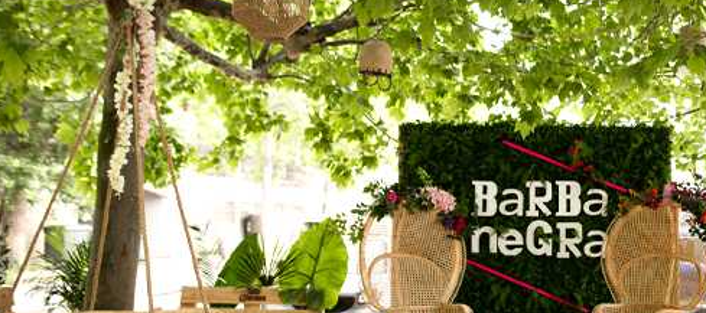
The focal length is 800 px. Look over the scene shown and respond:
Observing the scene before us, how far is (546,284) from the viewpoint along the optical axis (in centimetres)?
695

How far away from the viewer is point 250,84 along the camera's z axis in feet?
29.2

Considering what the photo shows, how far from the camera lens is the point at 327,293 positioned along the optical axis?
7000 millimetres

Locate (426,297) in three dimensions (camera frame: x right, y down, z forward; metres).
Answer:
(0.58, 1.12, 6.38)

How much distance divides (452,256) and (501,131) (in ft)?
4.51

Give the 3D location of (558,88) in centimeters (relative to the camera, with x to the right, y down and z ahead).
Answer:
(166, -55, 639)

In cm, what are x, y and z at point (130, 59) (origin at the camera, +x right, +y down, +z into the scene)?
(-91, -41, 364)

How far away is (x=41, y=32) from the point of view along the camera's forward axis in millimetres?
6578

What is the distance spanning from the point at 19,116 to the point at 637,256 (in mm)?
5039

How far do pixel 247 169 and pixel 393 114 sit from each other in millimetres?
16058

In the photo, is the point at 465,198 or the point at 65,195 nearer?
the point at 465,198

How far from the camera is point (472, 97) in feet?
22.9

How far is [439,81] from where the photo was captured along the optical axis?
714 centimetres

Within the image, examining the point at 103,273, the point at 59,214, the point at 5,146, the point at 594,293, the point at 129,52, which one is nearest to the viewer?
the point at 129,52

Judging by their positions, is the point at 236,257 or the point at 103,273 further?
the point at 236,257

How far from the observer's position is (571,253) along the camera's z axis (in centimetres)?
695

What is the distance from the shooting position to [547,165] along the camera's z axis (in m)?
7.08

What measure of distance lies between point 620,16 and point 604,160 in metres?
2.57

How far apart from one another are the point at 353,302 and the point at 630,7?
5697 millimetres

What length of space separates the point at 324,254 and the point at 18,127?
2.75 metres

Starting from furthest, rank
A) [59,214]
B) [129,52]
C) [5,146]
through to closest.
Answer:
1. [59,214]
2. [5,146]
3. [129,52]

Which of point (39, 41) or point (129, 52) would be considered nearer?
point (129, 52)

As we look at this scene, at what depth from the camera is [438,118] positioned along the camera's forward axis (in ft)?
24.5
